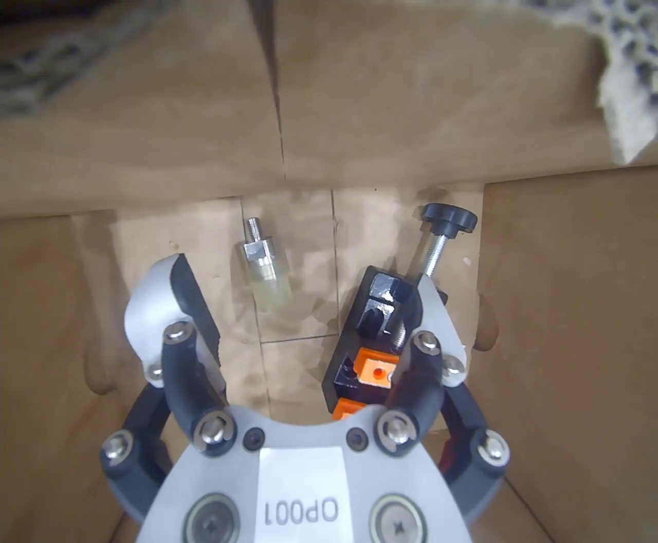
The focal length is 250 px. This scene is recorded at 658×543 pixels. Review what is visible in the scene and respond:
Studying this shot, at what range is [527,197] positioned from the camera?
0.143 metres

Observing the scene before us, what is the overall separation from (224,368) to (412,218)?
0.182 m

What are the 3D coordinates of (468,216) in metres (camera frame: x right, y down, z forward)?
(0.091, -0.030, 0.141)

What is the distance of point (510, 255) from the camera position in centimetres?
16.1

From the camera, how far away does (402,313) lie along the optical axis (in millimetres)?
165

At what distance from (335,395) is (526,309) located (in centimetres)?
13.8

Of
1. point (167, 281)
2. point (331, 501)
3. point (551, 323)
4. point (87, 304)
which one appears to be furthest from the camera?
point (87, 304)

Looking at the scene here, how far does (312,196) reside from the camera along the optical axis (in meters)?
0.167

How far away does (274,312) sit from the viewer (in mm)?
184

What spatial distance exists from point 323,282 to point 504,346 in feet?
0.460

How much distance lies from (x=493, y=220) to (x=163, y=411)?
0.218 meters

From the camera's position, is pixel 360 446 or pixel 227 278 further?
pixel 227 278

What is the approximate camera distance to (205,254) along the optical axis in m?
0.170

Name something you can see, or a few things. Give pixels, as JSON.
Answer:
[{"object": "small metal-and-clear cylinder", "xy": [264, 273]}]

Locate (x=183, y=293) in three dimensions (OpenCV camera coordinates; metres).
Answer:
(-0.054, 0.011, 0.102)

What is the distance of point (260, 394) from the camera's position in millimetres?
198

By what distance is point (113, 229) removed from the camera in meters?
0.160
